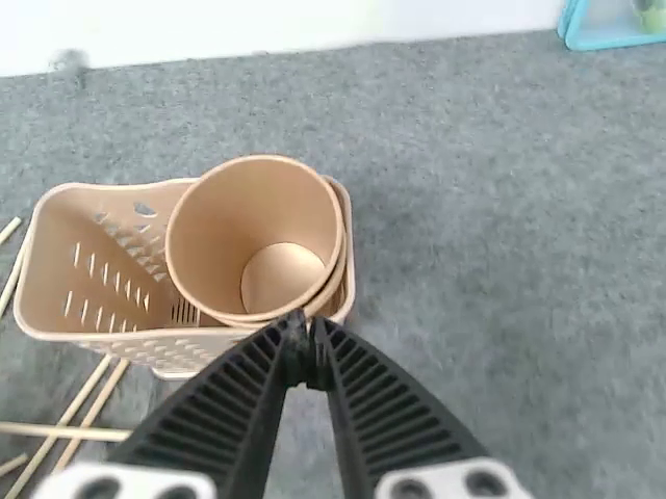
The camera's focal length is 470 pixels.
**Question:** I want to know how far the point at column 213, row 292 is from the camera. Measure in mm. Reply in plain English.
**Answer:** Somewhere near 231 mm.

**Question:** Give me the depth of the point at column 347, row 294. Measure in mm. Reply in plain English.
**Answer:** About 208 mm.

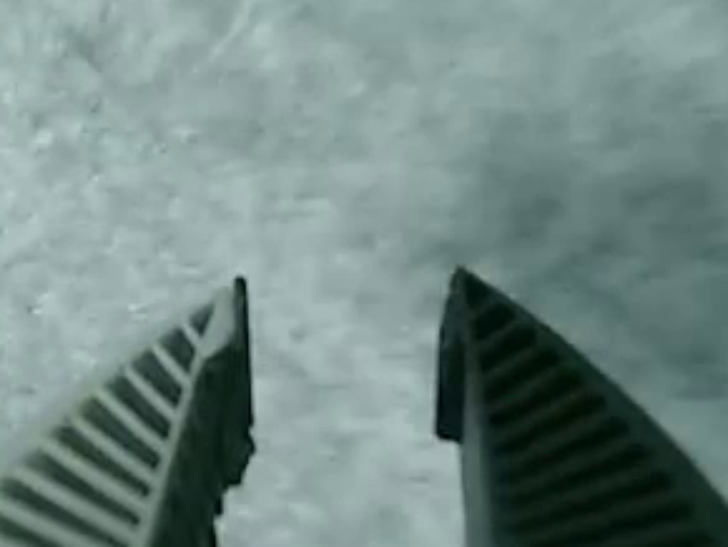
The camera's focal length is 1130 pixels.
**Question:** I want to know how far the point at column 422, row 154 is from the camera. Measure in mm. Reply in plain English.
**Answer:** Somewhere near 168 mm.

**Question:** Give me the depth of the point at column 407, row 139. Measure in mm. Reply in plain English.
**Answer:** About 168 mm.

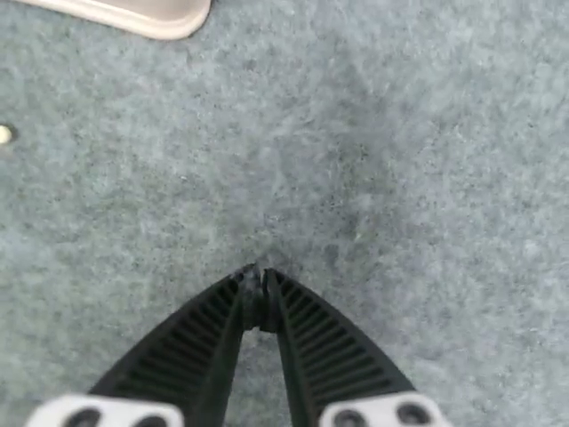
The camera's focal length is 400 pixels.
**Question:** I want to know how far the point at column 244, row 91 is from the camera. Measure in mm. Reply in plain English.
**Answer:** Somewhere near 157 mm.

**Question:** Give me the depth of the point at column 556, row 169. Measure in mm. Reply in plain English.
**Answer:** About 200 mm.

